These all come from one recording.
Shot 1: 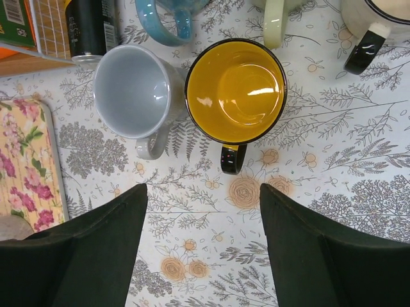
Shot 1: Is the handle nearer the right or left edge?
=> right
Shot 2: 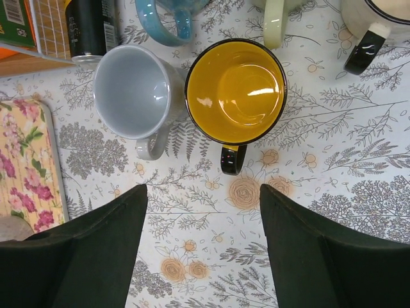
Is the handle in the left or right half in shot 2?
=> right
